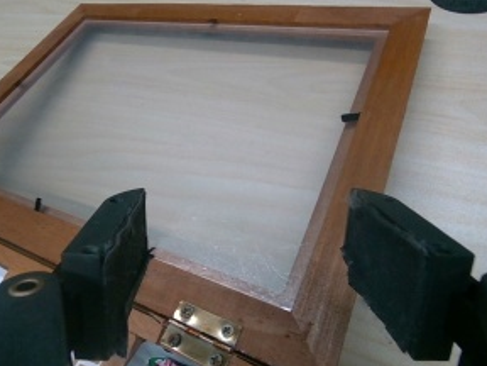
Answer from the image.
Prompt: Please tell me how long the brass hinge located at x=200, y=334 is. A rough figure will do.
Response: 25 mm

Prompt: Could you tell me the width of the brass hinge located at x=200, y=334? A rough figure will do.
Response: 16 mm

